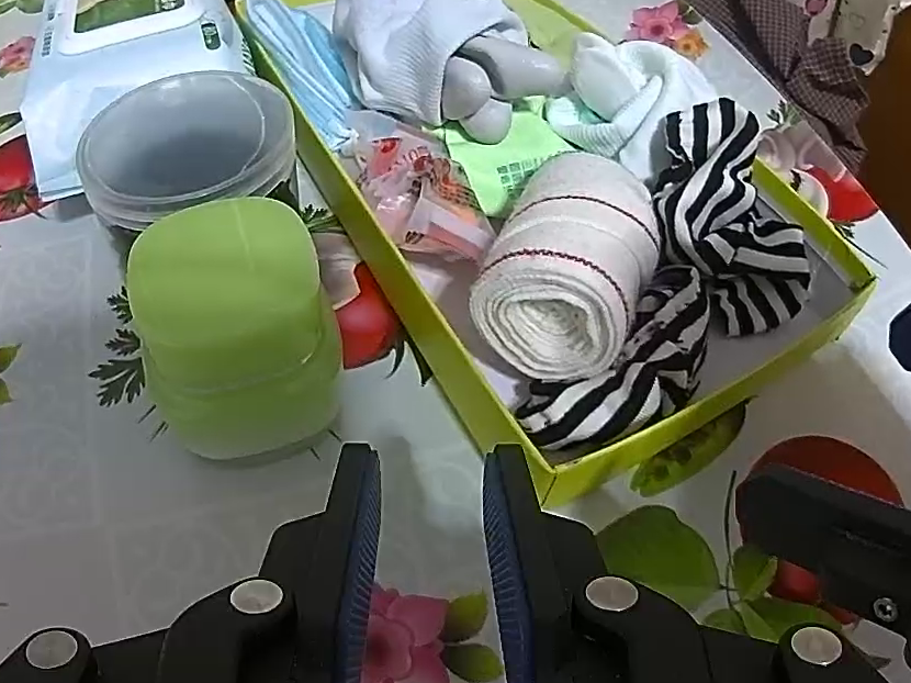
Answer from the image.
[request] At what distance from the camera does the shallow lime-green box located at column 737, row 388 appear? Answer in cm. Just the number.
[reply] 18.1
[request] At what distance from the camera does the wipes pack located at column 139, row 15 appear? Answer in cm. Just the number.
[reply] 23.9
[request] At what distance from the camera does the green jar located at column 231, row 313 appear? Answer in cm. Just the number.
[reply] 15.0
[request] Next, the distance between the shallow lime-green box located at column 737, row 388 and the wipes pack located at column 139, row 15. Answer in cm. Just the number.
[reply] 25.5
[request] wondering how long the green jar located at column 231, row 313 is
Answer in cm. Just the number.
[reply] 6.8
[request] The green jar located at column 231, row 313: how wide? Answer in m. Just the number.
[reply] 0.045
